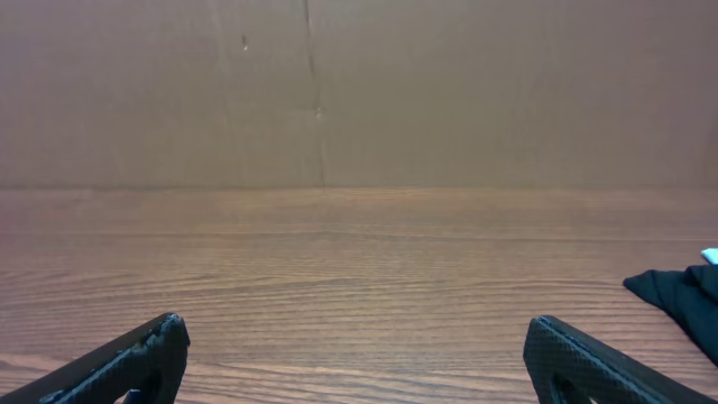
Is the cloth at (681,292) to the gripper's left or to its right?
=> right
What's the depth to the cloth at (681,292), in centimetres? Number only.
=> 33.7
